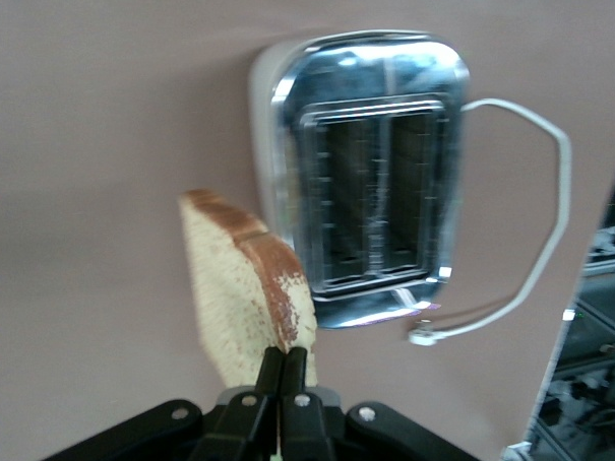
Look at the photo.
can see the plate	no
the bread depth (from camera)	18 centimeters
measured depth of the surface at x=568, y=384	203 centimeters
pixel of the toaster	x=366, y=166
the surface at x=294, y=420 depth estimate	11 centimeters
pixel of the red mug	red mug not found
